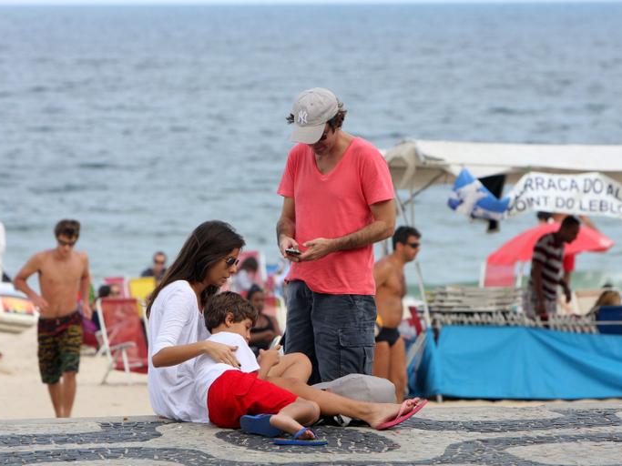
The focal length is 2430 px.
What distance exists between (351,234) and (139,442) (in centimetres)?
145

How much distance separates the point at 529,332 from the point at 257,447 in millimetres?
9709

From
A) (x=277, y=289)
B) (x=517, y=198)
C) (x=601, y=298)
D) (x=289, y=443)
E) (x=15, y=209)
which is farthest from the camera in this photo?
(x=15, y=209)

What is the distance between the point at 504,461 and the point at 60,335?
312 inches

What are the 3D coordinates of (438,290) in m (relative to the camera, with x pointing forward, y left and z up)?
(20.01, -1.05, -0.48)

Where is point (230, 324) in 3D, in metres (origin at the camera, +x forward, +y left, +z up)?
(10.59, 0.35, -0.40)

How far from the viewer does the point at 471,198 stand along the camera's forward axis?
18.1 m

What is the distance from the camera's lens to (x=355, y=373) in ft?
35.6

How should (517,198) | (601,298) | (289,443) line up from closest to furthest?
(289,443)
(517,198)
(601,298)

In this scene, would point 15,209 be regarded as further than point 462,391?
Yes

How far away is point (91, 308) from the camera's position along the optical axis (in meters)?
27.0

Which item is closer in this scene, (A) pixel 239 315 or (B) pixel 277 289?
(A) pixel 239 315

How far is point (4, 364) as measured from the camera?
79.0 feet

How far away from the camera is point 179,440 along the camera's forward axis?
32.7ft

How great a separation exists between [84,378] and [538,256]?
510 centimetres

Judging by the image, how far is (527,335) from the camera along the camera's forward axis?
19186 millimetres

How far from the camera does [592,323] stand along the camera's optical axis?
19.3 metres

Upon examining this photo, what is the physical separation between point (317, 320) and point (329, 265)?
0.84 ft

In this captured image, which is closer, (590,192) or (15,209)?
(590,192)

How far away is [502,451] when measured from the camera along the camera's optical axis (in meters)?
9.77

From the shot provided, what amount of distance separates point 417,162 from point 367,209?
838cm

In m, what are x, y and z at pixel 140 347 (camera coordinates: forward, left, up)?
(22.00, 1.54, -1.03)

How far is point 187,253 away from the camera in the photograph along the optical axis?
35.3ft
